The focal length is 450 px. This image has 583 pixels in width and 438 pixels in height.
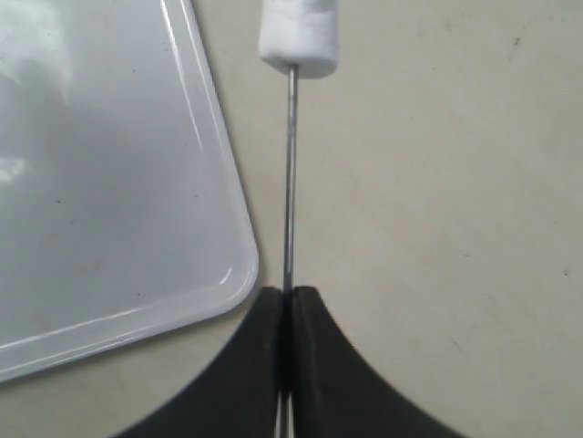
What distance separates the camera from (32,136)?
26.5cm

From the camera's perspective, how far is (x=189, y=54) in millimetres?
291

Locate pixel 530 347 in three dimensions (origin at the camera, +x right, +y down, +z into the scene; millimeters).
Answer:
(169, 102, 318)

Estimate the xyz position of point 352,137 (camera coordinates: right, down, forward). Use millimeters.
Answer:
(44, -46, 317)

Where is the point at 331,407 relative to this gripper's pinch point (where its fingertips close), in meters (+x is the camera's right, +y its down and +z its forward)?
(0.007, -0.002, -0.054)

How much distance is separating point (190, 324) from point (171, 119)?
0.419ft

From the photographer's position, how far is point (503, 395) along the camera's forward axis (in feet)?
1.012

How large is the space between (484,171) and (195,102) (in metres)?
0.213

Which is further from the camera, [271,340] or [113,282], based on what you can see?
[113,282]

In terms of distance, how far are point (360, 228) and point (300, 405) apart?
225 millimetres

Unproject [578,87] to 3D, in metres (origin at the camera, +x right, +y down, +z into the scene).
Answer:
(0.233, -0.093, 0.366)

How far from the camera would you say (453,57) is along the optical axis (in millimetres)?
346

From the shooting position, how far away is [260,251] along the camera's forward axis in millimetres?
291

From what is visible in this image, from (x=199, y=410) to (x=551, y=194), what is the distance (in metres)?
0.351

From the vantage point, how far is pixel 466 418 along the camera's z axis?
0.301 meters

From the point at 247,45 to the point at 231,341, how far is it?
26.1cm

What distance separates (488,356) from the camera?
31.1 centimetres

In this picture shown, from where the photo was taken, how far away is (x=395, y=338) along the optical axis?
0.983 feet

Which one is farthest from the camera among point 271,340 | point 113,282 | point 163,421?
point 113,282

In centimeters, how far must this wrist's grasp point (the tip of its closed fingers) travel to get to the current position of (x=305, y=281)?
17.5

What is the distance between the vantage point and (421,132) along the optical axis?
1.080 ft

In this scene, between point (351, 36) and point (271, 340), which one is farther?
point (351, 36)

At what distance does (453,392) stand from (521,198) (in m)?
0.149

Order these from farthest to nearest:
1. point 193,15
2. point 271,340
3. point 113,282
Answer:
point 193,15
point 113,282
point 271,340

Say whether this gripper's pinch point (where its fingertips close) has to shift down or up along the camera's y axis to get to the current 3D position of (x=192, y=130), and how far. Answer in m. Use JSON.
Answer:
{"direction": "up", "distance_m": 0.077}

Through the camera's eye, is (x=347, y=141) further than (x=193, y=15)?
Yes

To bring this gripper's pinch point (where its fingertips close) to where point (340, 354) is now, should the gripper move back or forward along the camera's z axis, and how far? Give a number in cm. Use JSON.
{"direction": "back", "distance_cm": 3.6}
